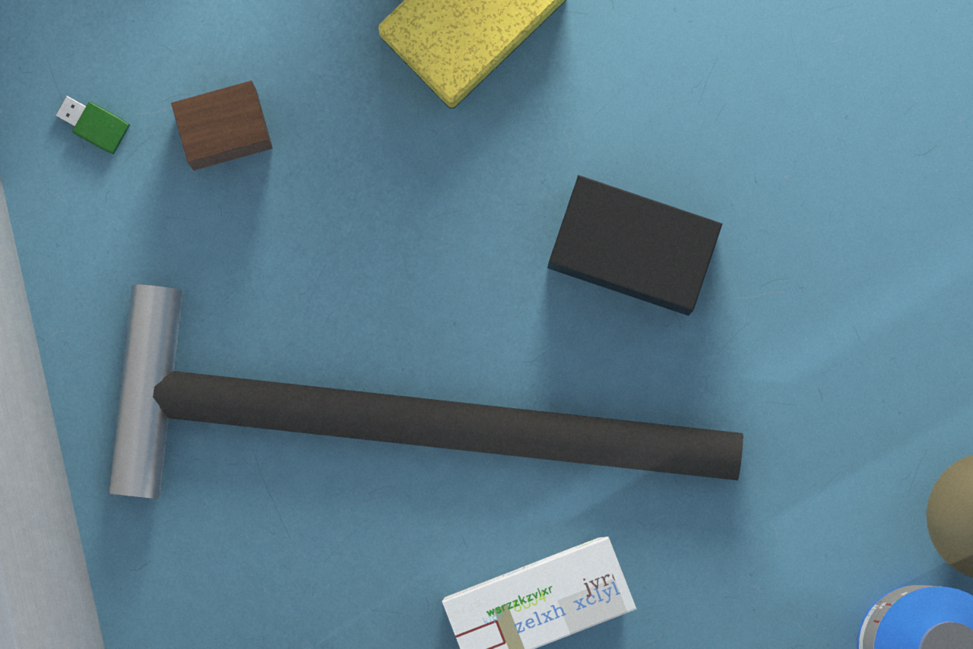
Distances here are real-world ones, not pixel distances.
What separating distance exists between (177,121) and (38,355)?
0.146 metres

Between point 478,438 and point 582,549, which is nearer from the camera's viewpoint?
point 582,549

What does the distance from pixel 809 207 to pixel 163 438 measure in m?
0.361

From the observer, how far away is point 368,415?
2210 mm

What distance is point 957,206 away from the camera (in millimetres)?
2242

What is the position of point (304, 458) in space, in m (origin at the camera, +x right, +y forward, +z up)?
(-0.096, 2.235, -0.071)

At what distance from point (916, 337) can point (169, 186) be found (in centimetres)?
40.2

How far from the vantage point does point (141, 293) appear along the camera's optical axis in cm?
221.5

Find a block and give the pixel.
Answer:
[221,125]

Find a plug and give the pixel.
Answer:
(93, 124)

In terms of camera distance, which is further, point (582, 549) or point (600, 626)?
point (600, 626)

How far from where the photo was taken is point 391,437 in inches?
87.20

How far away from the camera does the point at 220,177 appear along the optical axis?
2.242 m

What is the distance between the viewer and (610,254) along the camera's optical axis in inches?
86.07

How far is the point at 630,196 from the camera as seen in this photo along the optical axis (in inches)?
86.13

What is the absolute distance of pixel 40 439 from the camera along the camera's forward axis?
2138 millimetres

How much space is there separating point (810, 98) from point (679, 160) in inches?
3.02

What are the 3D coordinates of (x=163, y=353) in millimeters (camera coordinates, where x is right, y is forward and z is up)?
(-168, 2213, -15)
